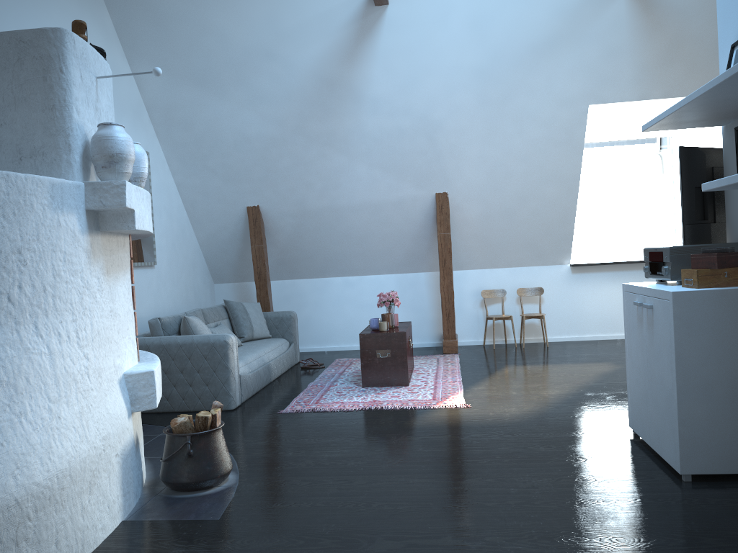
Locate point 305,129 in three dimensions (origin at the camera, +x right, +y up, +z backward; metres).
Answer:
(-0.68, 1.57, -6.82)

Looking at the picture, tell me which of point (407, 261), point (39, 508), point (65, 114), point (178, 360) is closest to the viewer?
point (39, 508)

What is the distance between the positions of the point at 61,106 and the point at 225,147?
4129mm

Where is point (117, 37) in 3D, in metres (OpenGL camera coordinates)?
(-2.45, 2.33, -6.23)

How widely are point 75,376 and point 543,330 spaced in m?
6.11

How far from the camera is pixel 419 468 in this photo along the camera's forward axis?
349 centimetres

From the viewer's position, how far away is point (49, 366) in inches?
104

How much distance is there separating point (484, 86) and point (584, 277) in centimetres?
286

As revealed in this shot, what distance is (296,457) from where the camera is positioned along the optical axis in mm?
3816

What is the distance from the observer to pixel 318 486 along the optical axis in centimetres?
330

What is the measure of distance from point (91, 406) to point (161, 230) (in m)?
4.39

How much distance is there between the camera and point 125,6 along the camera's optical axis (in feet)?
19.8

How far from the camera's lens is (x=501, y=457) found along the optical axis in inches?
142

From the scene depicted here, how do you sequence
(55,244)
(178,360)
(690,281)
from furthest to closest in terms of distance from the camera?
1. (178,360)
2. (690,281)
3. (55,244)

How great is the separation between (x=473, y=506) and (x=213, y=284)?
6.13m

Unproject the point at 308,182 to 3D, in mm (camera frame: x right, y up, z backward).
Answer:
(-693, 1071, -7276)

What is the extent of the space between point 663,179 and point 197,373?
871 inches

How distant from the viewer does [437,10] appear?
19.4ft

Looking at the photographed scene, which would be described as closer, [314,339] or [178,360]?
[178,360]

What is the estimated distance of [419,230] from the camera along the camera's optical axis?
25.1ft

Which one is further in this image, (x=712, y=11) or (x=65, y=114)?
(x=712, y=11)

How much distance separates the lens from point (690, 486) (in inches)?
119

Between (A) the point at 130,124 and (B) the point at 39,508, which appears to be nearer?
(B) the point at 39,508
